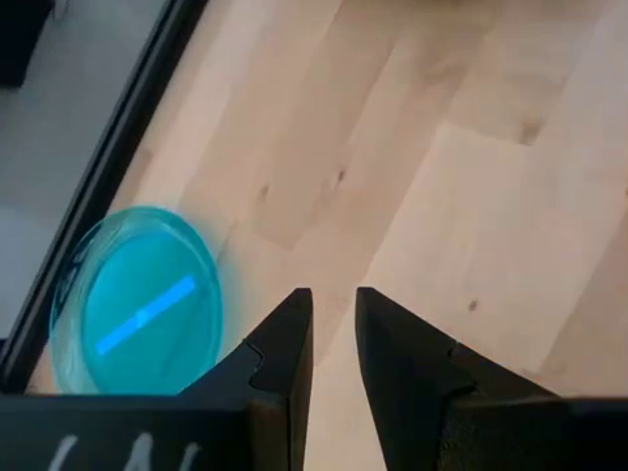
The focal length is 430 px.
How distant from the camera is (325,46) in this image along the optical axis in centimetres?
27.1

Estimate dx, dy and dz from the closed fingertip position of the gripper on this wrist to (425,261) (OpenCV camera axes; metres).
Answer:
(0.053, -0.007, 0.112)

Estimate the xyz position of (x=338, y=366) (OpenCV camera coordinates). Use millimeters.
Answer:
(13, 71, 229)

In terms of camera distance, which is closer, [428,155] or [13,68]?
[428,155]

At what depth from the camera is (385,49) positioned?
0.832 ft

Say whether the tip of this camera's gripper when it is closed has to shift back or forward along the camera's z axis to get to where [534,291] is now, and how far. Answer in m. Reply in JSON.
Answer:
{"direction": "forward", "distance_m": 0.090}

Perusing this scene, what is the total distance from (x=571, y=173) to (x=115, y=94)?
1.85 m

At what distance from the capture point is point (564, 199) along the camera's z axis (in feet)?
0.66

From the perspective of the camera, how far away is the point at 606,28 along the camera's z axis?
0.21m

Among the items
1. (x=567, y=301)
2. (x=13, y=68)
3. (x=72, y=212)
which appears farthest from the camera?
(x=13, y=68)

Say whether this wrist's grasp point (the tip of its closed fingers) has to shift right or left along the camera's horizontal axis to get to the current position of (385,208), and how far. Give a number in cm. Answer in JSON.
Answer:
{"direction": "right", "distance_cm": 3.4}

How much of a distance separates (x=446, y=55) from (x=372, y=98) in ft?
0.15

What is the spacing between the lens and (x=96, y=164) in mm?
318

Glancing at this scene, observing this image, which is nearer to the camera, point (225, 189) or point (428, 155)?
point (428, 155)

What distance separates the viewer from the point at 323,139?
0.850ft

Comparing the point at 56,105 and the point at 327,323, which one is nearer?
the point at 327,323

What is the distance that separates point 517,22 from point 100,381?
1.120 ft

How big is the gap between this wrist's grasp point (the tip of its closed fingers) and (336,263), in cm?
13.2

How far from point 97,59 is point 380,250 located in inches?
78.95

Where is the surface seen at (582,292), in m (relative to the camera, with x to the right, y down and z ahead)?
(0.119, 0.025, 0.192)

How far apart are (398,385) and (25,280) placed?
204.8cm

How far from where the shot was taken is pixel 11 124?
6.433ft

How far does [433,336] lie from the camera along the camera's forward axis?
0.255 ft

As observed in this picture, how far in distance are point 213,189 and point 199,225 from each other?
2.7 cm

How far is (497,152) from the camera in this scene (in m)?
0.22

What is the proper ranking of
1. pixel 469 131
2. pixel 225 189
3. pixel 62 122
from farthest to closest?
pixel 62 122
pixel 225 189
pixel 469 131

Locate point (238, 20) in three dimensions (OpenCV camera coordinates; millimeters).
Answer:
(-55, -156, 305)
